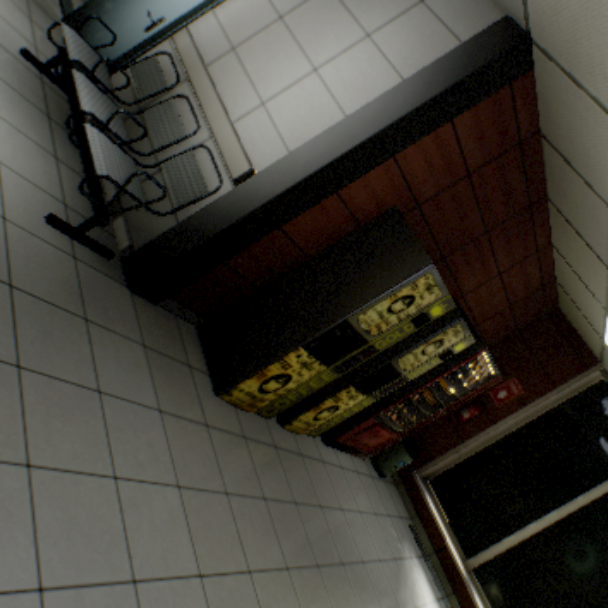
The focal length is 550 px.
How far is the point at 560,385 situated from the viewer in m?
7.15

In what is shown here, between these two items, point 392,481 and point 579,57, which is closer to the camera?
point 579,57

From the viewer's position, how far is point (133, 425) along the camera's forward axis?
331 centimetres

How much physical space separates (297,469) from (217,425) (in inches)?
46.2

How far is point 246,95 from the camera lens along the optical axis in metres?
4.46

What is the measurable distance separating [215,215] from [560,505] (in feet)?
19.1

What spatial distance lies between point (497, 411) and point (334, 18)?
5.49 m

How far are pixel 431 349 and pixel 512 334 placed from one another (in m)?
3.21

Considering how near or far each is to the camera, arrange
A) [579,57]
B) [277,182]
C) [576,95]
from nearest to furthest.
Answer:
[579,57], [576,95], [277,182]

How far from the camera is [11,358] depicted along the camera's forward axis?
2795mm

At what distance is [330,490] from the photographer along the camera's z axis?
17.8 feet

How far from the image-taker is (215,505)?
11.7 feet

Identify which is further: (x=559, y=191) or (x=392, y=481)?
(x=392, y=481)

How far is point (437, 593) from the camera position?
6.62 metres

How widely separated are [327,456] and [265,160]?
128 inches

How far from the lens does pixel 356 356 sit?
4639 millimetres

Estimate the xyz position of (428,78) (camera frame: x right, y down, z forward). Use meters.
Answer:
(0.88, -1.58, 3.67)

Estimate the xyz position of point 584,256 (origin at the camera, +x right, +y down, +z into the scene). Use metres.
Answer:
(2.77, -0.46, 5.03)

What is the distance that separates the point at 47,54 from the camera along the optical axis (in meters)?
5.22

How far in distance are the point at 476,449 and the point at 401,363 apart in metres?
3.26

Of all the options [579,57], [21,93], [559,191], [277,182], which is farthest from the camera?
[559,191]

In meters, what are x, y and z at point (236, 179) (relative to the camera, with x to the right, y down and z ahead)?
(-0.46, -0.91, 4.07)

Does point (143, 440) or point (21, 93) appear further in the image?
point (21, 93)
